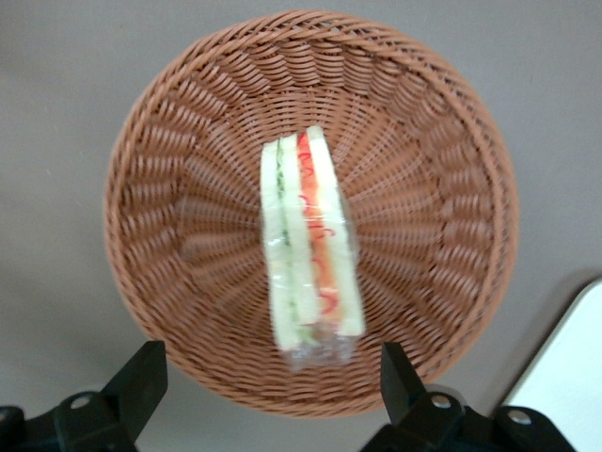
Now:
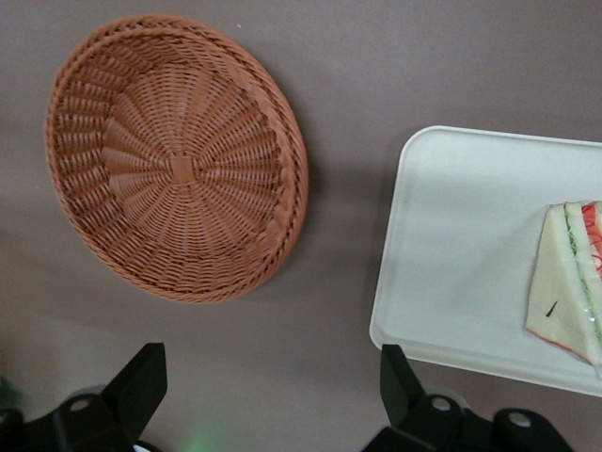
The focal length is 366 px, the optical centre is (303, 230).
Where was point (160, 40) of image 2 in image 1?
[371, 62]
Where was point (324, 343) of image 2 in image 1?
out of view
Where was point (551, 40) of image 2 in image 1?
out of view
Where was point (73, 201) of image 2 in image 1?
[125, 223]
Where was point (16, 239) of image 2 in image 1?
out of view
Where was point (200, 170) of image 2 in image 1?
hidden
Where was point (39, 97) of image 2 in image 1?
[112, 56]
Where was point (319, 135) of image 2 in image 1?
hidden
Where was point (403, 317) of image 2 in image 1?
out of view
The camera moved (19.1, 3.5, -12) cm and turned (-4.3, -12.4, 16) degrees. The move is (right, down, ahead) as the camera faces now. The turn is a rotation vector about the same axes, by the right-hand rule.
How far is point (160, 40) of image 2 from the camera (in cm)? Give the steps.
Match in image 1: (371, 62)
Lens distortion: small
Without the rotation = (371, 62) rotated by (4.3, 12.4, -16) degrees = (402, -8)
Parallax in x = 402 − 160 = 242 px
Pixels from centre = 402 − 303 = 99 px
Depth = (focal length × move right − pixels from centre × move ahead) / parallax = (366 × 19.1 − 99 × (-12)) / 242 = (6990.6 − (-1188)) / 242 = 8178.6 / 242 = 33.8 cm
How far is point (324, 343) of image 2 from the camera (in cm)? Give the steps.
Match in image 1: out of view, so can't triangulate
Depth ≈ 46.4 cm
